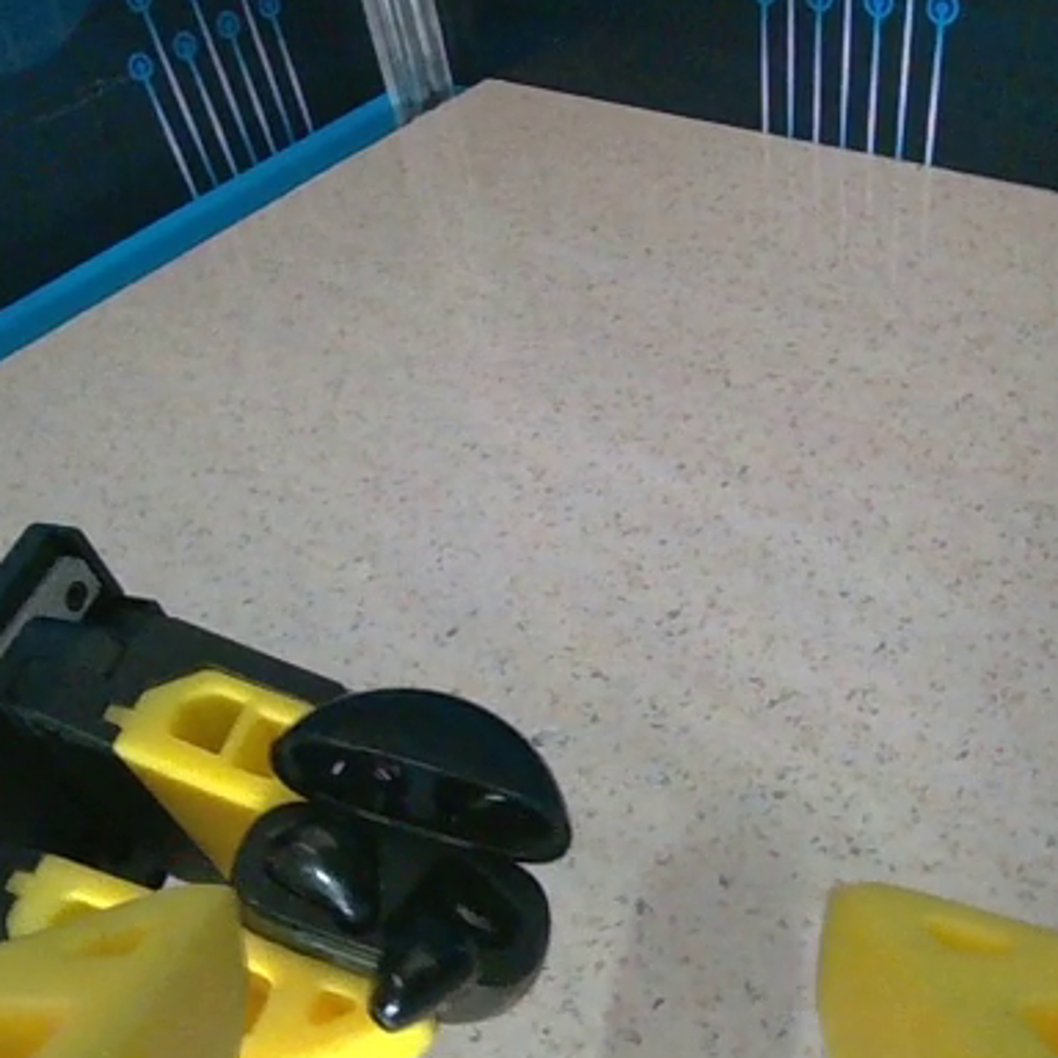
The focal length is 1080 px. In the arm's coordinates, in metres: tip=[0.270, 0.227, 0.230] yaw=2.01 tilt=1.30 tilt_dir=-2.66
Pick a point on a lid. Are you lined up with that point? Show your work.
Lid: at (420, 761)
Spot straight below the gripper: below the picture
Error right in the picture ≈ -0.021 m
Error up in the picture ≈ 0.049 m
Picture right, in the arm's axes = (cos(yaw), sin(yaw)) = (cos(2.01), sin(2.01)) = (-0.425, 0.905)
Picture up, in the arm's axes = (-sin(yaw), cos(yaw)) = (-0.905, -0.425)
Move = error right · picture right + error up · picture up = -0.021 · (-0.425, 0.905) + 0.049 · (-0.905, -0.425) = (-0.035, -0.040) m
Target = tip + move = (0.270, 0.227) + (-0.035, -0.040) = (0.235, 0.187) m
Distance to move = √((-0.035)² + (-0.040)²) = 0.053 m
Lined up (within 0.02 m)? 0.053 ≥ 0.02, so no
